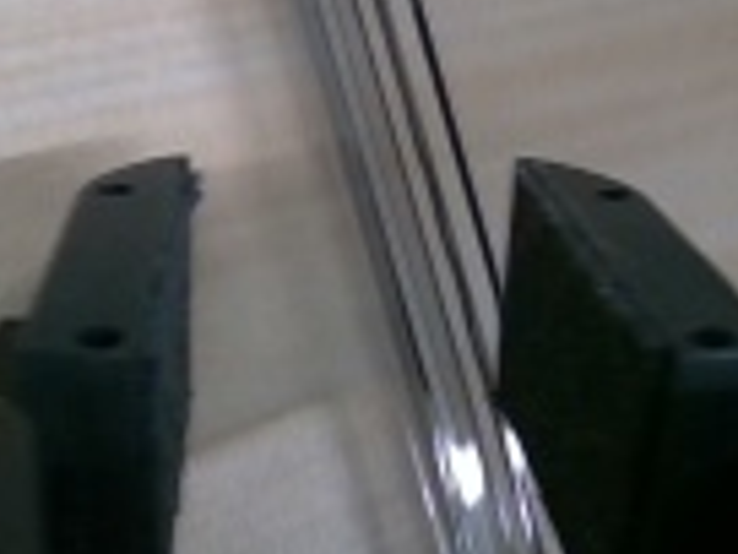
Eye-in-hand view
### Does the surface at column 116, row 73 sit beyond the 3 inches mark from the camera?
Yes.

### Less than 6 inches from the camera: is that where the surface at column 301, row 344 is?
Yes.

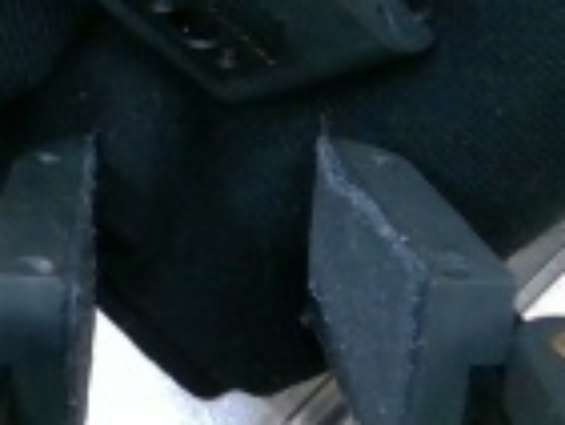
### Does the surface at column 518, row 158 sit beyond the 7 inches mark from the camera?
No.

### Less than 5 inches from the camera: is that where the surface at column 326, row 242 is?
Yes.

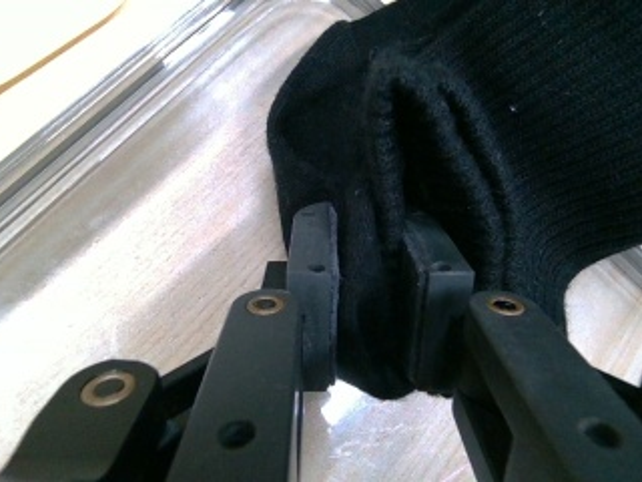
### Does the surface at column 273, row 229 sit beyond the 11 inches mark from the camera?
No.

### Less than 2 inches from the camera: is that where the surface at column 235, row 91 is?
No.

